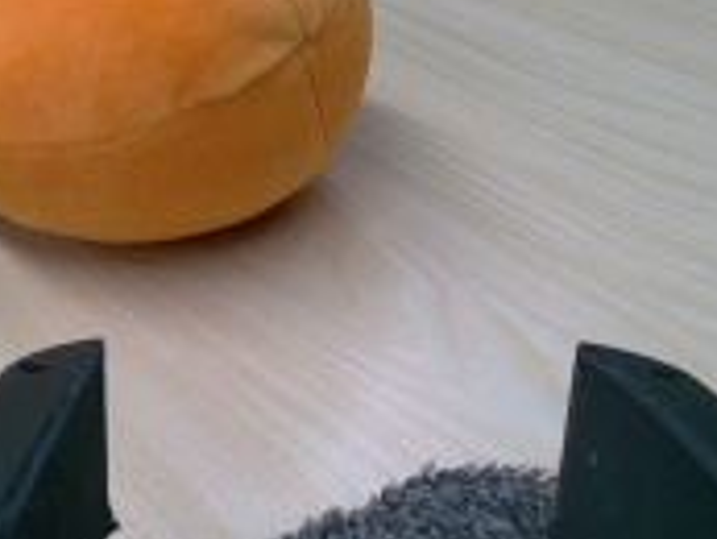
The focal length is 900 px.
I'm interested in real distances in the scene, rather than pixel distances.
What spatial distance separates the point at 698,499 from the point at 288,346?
16.2 centimetres

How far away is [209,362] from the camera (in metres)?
0.23

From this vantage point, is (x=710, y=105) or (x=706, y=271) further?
(x=710, y=105)

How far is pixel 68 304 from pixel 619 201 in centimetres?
16.4

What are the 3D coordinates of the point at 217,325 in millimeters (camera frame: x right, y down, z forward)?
(-38, 15, 241)

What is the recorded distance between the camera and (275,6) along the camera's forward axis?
0.703 ft

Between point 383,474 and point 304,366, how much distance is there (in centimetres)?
3.9

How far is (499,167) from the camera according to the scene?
29.6 centimetres

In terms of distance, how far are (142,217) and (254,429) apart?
2.53 inches

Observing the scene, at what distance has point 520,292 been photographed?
24.9 cm

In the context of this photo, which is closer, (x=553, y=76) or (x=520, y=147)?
(x=520, y=147)

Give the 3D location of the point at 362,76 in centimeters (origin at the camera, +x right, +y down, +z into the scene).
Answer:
(0.0, -5.2, 25.1)

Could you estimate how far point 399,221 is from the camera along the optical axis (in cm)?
27.5

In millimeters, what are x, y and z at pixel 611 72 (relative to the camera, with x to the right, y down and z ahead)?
(88, -69, 340)

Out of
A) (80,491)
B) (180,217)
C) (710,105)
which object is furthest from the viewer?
(710,105)

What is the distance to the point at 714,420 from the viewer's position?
8.6cm

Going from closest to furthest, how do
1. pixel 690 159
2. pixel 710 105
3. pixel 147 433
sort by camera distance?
pixel 147 433 → pixel 690 159 → pixel 710 105

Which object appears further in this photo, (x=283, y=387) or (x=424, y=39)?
(x=424, y=39)

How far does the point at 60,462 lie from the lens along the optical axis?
7.8 cm

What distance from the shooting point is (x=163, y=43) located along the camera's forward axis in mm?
209

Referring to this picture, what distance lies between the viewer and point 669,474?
3.32 inches

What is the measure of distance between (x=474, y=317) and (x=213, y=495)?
86 mm

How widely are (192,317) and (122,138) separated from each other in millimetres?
54
